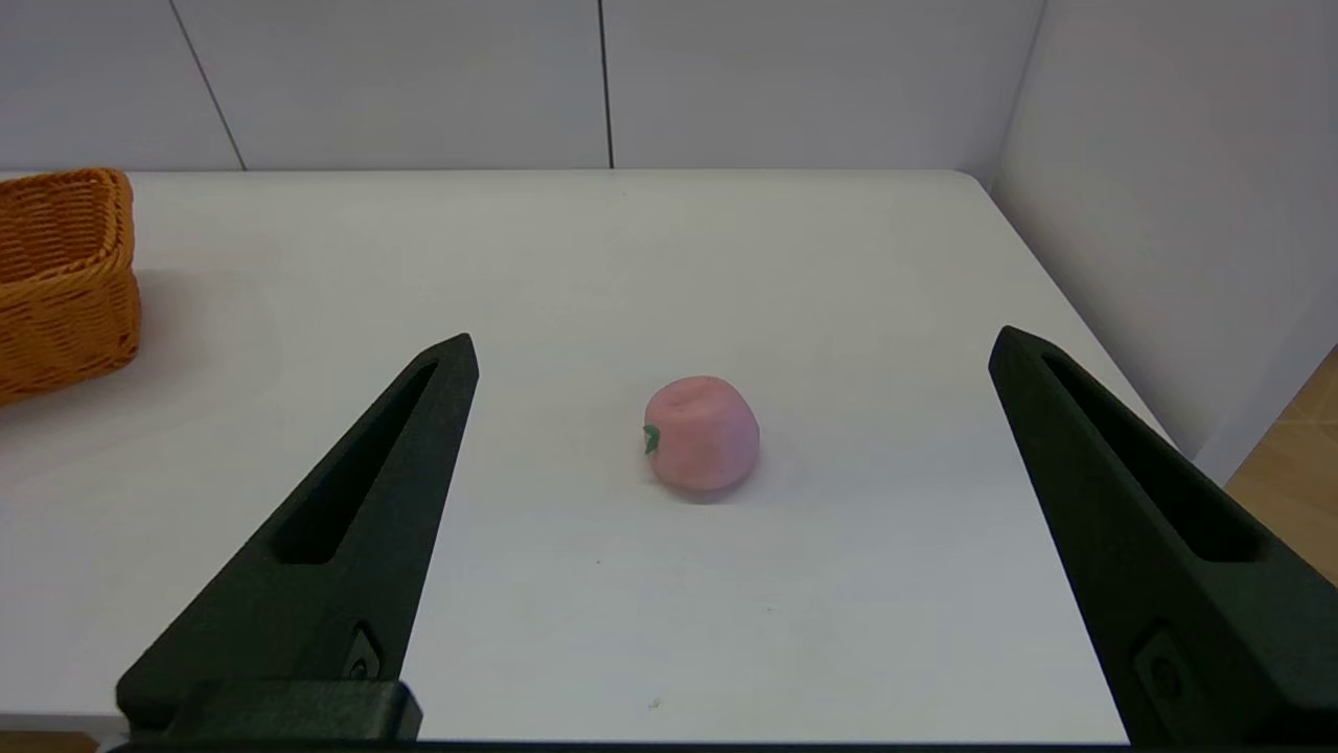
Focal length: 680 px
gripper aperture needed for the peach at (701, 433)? Somewhere near 2.3in.
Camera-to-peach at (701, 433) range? Roughly 12.9in from the viewpoint.
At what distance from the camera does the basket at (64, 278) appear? It's 16.0in away.
